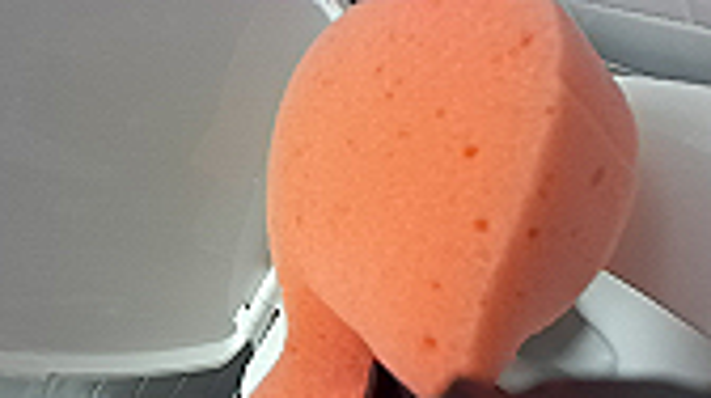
what depth is the surface at (57, 103) at
Measure in mm.
=> About 237 mm
From this vantage point, how far off is the surface at (171, 251)? Measure in mm.
=> About 293 mm
how far between the surface at (116, 273) and the surface at (57, 103)
Measure in mm.
=> About 129 mm
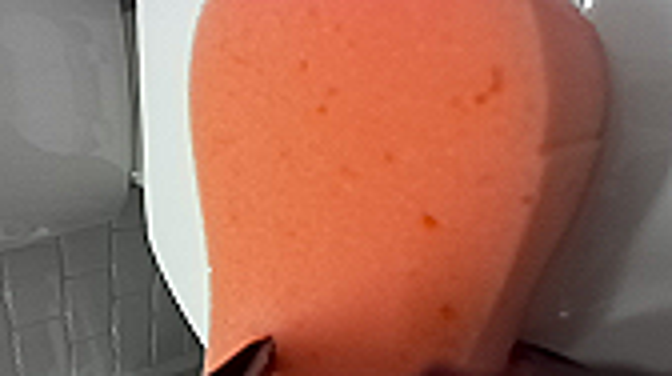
what depth is the surface at (162, 350) at
Measure in mm.
=> About 833 mm
From this vantage point, how far off is the surface at (170, 302)? Measure in mm.
=> About 801 mm
how far between the surface at (186, 330) and the surface at (166, 302)
Measure in mm.
=> About 124 mm
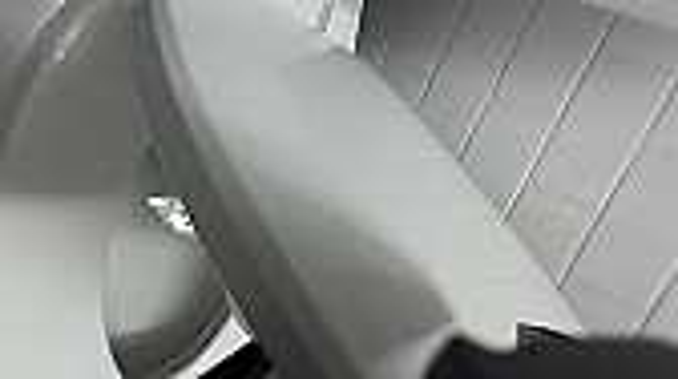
what depth is the surface at (530, 110) at
Measure in mm.
=> About 508 mm
From this vantage point, how far off is the surface at (655, 256)? Measure in mm.
=> About 435 mm
how far between the surface at (530, 110) and the surface at (643, 272)
Measure in mm.
=> About 247 mm
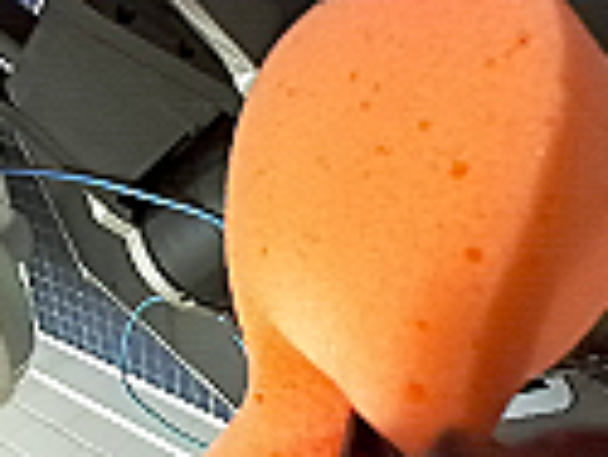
what depth is the surface at (55, 41) at
Measure in mm.
=> About 210 mm
From this vantage point, how far off is the surface at (17, 41)? Measure in mm.
=> About 252 mm
how far between the surface at (177, 31) and the surface at (133, 177)
Measure in mm.
=> About 95 mm
